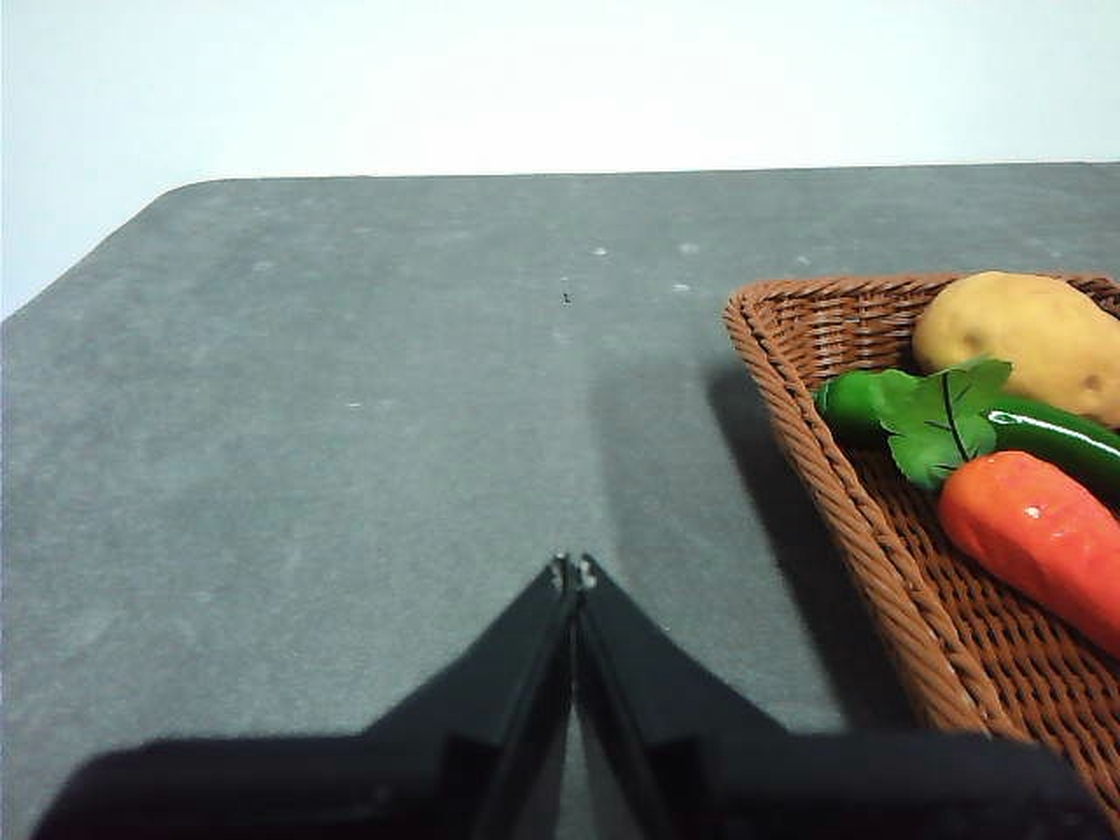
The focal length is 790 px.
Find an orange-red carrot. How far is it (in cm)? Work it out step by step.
Pixel: (1038, 538)
Endpoints: (1019, 590), (1086, 491)
Size in pixels = √((1086 − 1019)² + (590 − 491)²) = 120 px
Real size ≈ 3.9 cm
Distance = focal length × real size / size in pixels = 790 × 3.9 / 120 = 25.7 cm
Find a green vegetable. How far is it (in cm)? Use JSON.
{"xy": [1049, 436], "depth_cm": 31.3}
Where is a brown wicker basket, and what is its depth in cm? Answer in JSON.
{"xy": [839, 473], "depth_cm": 24.9}
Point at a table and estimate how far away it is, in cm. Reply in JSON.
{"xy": [349, 403], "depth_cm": 40.5}
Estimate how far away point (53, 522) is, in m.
0.328
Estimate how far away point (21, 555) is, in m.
0.312
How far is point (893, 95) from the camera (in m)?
0.743
